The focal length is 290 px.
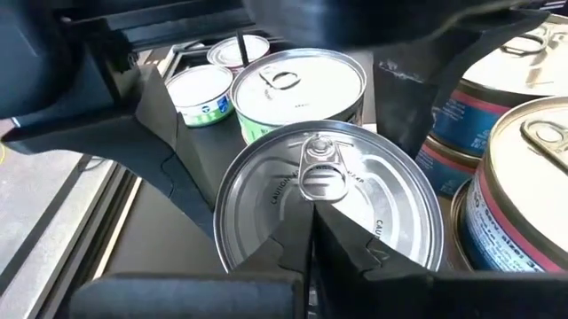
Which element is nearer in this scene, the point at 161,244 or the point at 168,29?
the point at 168,29

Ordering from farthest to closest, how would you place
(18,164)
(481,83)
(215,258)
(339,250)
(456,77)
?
(18,164), (215,258), (481,83), (456,77), (339,250)

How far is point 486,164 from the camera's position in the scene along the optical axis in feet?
0.334

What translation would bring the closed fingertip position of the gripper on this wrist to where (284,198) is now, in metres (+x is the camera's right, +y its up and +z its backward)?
(-0.011, 0.004, -0.005)

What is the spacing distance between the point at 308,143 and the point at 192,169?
0.158ft

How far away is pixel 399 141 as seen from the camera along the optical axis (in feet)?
0.394

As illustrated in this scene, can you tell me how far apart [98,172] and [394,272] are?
1.834 meters

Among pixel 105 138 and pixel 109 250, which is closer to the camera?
pixel 105 138

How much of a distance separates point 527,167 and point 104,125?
0.421 feet

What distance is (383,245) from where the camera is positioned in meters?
0.070

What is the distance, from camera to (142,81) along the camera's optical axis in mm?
90

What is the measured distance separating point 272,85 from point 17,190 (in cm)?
199.8

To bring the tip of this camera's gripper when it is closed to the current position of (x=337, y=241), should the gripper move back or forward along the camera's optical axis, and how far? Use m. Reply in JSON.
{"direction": "back", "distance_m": 0.037}

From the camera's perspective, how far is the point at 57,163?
1.650 metres

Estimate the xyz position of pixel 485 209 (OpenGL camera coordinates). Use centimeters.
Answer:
(7.1, -1.7, -10.2)

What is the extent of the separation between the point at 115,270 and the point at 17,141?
197 millimetres

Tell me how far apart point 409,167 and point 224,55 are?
353 millimetres

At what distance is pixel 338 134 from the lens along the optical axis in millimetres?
123

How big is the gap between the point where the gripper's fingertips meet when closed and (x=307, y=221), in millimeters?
25

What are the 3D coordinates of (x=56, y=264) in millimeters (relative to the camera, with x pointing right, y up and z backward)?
(-180, -80, -223)

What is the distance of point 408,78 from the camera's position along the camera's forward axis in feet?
0.346

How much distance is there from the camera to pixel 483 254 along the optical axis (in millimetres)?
107

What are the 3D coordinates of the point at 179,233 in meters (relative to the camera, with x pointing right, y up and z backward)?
(-0.089, -0.060, -0.239)

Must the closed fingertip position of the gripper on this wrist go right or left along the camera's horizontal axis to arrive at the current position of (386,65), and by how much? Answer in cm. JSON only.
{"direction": "right", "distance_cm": 2.9}

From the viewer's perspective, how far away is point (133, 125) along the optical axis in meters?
0.074

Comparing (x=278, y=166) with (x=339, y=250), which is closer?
(x=339, y=250)

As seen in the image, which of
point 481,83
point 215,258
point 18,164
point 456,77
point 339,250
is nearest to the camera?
point 339,250
